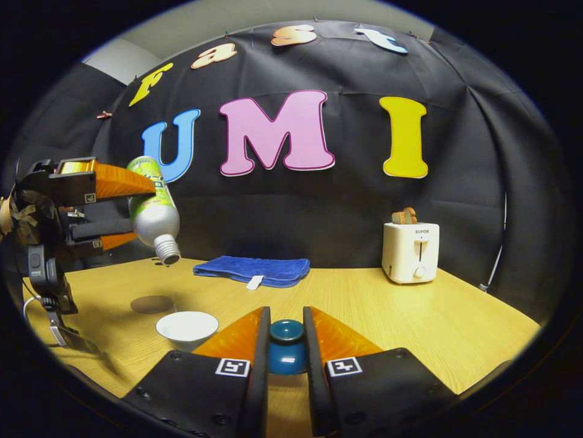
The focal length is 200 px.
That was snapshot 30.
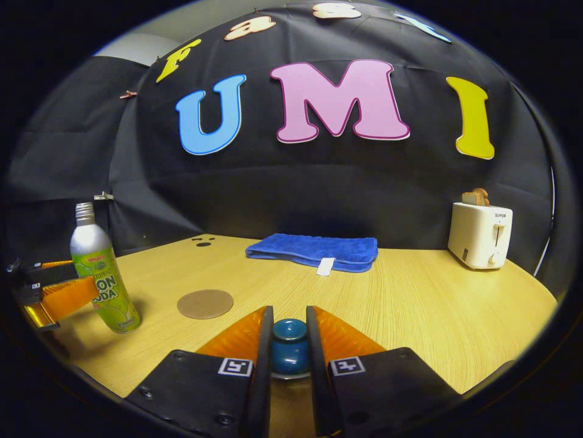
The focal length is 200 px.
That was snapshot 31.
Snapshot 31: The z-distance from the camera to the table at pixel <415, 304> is 24.2 centimetres.
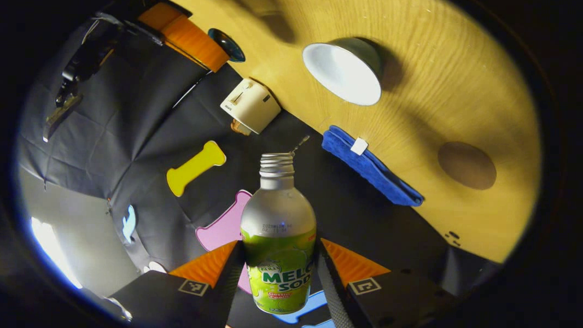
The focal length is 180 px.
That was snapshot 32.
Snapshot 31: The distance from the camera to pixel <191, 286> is 33.6 centimetres.
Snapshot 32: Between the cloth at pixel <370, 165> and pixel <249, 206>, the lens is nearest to pixel <249, 206>.
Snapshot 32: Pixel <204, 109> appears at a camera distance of 67.0 centimetres.
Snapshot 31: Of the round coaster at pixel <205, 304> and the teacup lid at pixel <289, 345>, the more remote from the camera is the round coaster.
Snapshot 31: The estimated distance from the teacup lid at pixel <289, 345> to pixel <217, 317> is 19.1 centimetres.
